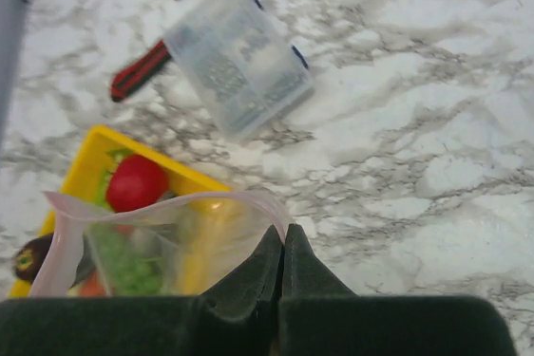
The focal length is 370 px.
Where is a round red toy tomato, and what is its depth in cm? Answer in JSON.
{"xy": [139, 181], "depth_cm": 46.4}
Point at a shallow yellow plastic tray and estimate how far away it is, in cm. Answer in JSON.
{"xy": [82, 181], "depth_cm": 51.8}
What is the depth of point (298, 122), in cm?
49.6
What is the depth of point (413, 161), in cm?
45.0
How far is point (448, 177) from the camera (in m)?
0.436
